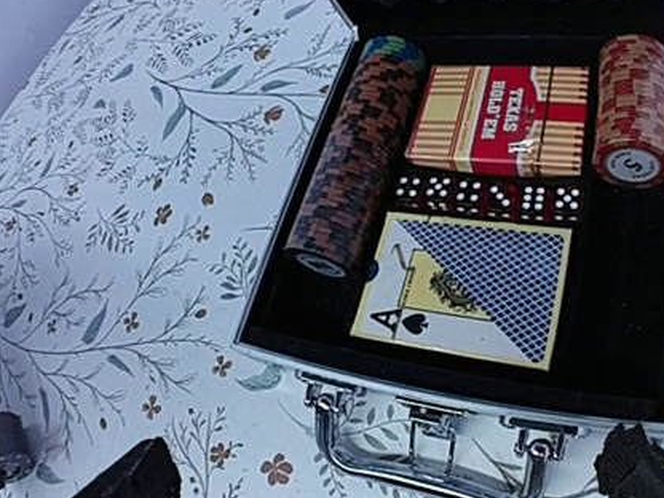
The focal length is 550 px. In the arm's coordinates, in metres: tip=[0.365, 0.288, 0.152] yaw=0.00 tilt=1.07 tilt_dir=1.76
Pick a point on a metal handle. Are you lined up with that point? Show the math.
Metal handle: pixel (473, 490)
Going straight down, the gripper lands at: (496, 492)
Error right in the image ≈ -0.010 m
Error up in the image ≈ 0.002 m
Image right, in the arm's axes = (cos(yaw), sin(yaw)) = (cos(0.00), sin(0.00)) = (1.000, 0.000)
Image up, in the arm's axes = (-sin(yaw), cos(yaw)) = (0.000, 1.000)
Move = error right × image right + error up × image up = -0.010 × (1.000, 0.000) + 0.002 × (0.000, 1.000) = (-0.010, 0.002) m
Target = tip + move = (0.365, 0.288) + (-0.010, 0.002) = (0.355, 0.290) m
Distance to move = √((-0.010)² + 0.002²) = 0.010 m
Lined up (within 0.02 m)? 0.010 < 0.02, so yes
